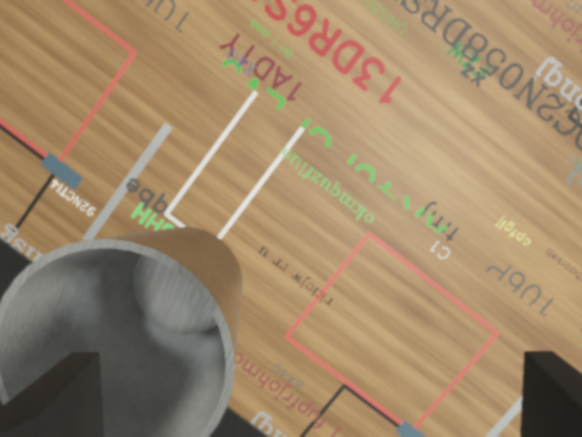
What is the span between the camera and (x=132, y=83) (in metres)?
0.29

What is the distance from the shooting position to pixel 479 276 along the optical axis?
0.967 feet

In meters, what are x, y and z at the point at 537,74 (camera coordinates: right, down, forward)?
(0.120, -0.070, 0.279)

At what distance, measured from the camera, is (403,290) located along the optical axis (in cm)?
29.8

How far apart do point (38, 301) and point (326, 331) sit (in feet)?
0.48

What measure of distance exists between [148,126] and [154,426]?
14.5cm

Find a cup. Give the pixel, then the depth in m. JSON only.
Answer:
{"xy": [130, 327], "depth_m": 0.288}

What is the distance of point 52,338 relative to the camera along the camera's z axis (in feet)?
0.77

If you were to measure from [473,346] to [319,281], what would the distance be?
0.09m

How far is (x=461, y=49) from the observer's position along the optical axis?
0.28 meters

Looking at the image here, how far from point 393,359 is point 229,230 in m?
0.11

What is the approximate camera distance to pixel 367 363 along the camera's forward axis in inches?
12.01

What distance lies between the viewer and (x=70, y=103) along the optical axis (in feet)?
0.97

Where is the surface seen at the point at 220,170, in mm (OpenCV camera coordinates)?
(-36, -24, 295)

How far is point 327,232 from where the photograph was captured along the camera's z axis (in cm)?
29.6
